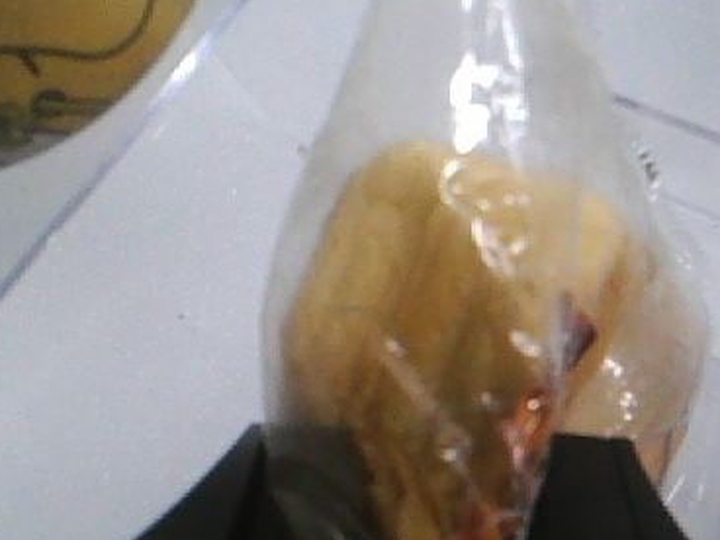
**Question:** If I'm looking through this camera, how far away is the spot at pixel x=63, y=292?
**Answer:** 391 millimetres

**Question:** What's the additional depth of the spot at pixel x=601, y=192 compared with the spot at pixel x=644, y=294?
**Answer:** 34 millimetres

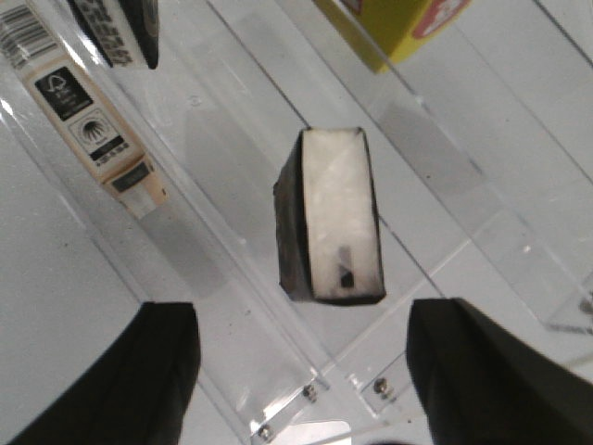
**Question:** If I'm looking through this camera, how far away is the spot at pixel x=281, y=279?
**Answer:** 194 millimetres

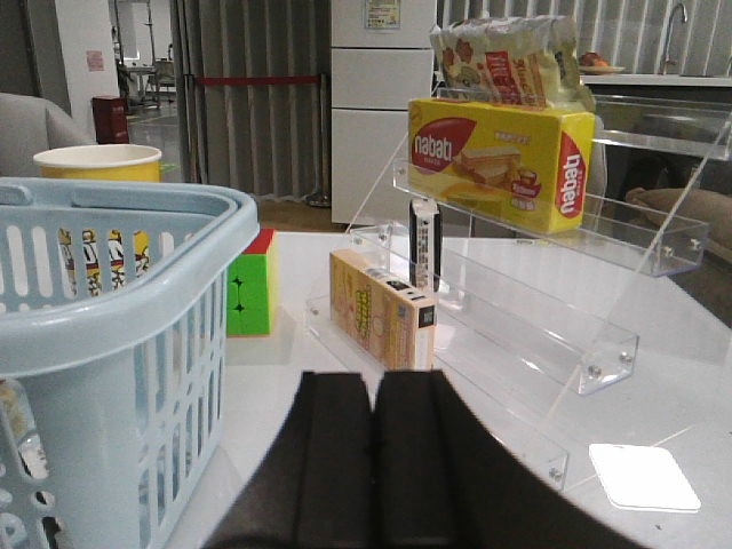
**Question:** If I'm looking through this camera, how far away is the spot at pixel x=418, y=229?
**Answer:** 488 millimetres

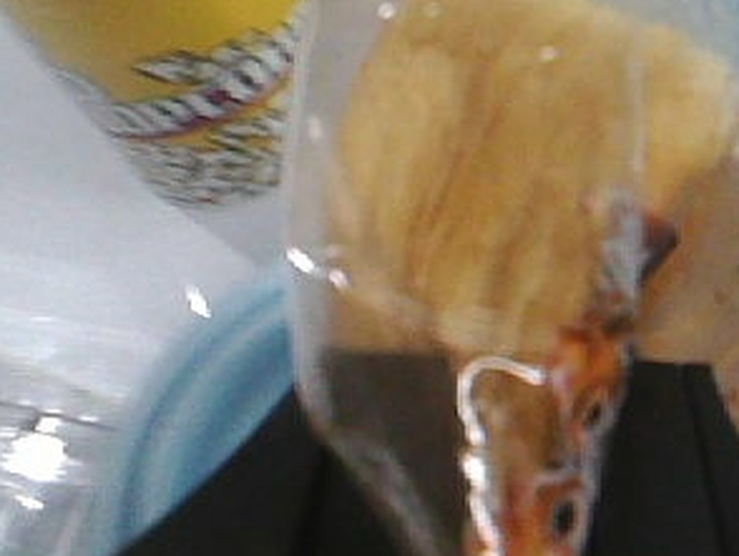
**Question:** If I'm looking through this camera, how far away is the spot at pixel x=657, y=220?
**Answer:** 122 millimetres

